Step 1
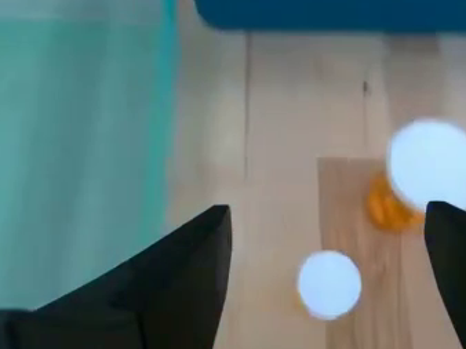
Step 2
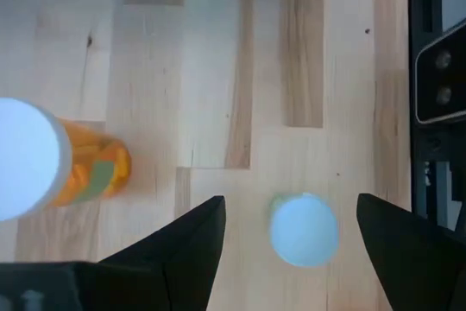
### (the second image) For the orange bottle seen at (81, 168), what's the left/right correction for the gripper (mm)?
left by 85 millimeters

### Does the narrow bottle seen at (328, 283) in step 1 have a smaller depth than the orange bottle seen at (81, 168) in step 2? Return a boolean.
false

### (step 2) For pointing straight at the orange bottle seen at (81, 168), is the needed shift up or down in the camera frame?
up

